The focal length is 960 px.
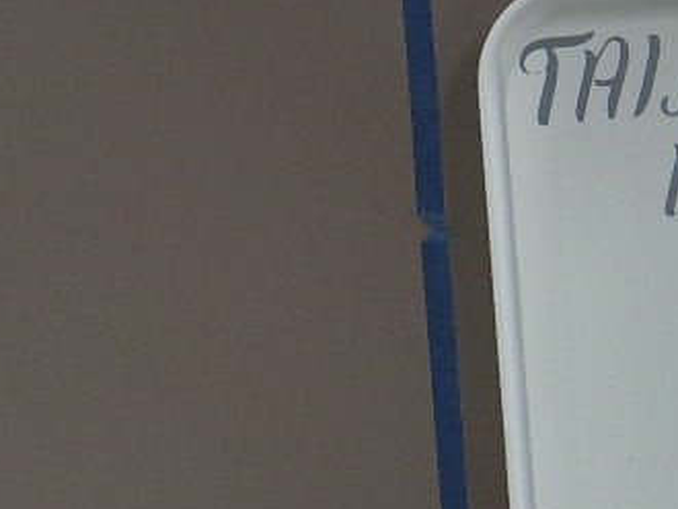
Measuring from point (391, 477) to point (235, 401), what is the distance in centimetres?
6.2

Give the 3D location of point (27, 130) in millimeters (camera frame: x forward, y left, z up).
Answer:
(336, 110, 44)

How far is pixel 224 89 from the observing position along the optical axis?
0.340 metres

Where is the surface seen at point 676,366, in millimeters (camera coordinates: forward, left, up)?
(344, -120, -40)

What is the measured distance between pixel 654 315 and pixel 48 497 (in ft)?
0.742

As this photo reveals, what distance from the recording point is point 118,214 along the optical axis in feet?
1.109

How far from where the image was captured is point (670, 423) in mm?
344

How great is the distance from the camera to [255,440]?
34.0 centimetres

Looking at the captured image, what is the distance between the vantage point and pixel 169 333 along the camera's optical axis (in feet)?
1.111

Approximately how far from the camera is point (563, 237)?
0.343 metres

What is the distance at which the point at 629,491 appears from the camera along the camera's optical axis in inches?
13.51

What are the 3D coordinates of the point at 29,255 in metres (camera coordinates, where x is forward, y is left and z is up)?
(0.336, 0.110, 0.000)

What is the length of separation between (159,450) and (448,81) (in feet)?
0.549

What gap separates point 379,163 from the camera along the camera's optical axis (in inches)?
13.46

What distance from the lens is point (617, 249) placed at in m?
0.344

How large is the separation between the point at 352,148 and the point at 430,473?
11.9cm

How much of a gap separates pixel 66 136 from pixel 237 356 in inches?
3.89

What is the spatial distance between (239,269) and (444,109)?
0.092 m
